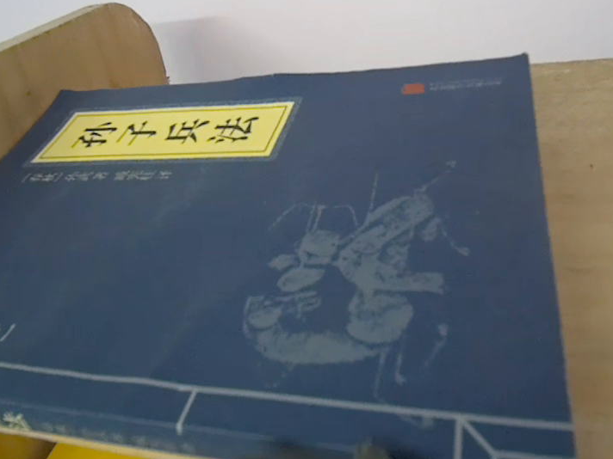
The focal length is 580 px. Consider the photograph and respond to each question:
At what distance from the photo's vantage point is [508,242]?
0.127 meters

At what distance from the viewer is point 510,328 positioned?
0.110 meters

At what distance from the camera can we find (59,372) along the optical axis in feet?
0.416

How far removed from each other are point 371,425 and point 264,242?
0.055 meters

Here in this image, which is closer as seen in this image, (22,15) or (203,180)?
(203,180)

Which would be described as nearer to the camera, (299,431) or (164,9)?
(299,431)

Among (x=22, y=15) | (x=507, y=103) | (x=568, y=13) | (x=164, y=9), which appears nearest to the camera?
(x=507, y=103)

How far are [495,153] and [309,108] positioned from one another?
0.064 m

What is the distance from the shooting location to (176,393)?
116 mm

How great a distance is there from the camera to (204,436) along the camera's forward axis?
10.9 centimetres

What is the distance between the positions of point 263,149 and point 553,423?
0.361ft

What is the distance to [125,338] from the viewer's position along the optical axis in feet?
0.428

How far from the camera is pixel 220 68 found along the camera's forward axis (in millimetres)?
337

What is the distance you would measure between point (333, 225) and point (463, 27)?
185mm

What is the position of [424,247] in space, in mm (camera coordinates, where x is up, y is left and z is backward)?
(-3, -26, -131)

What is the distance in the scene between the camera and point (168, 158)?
0.185 m

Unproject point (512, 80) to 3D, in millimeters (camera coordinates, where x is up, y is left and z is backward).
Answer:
(44, -64, -176)

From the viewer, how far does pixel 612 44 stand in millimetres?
270

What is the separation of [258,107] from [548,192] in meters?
0.096

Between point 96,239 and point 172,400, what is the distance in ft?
0.205

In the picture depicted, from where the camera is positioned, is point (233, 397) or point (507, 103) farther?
point (507, 103)

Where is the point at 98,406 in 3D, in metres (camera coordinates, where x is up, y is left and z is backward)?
(-0.031, 0.040, -0.118)

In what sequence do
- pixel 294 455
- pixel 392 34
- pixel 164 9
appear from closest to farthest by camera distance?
pixel 294 455 → pixel 392 34 → pixel 164 9
